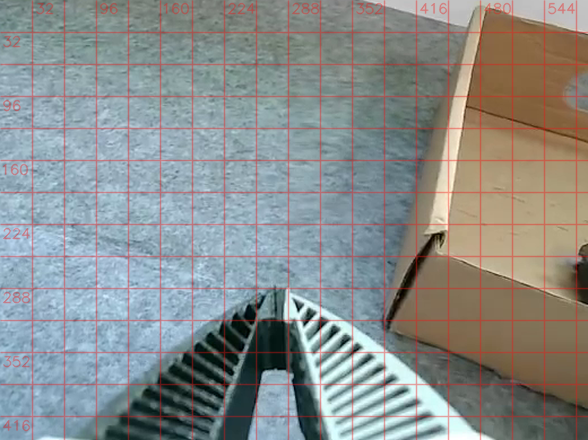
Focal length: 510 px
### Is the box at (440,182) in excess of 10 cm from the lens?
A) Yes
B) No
A

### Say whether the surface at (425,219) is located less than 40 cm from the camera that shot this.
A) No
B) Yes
B

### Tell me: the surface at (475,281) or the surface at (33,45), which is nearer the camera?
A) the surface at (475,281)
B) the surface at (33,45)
A

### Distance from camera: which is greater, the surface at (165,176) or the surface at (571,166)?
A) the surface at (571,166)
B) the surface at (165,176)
A

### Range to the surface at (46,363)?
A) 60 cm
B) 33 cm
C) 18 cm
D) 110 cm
C

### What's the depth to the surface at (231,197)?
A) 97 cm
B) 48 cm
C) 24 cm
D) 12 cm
C

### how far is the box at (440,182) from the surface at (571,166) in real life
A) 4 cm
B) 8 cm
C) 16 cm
C

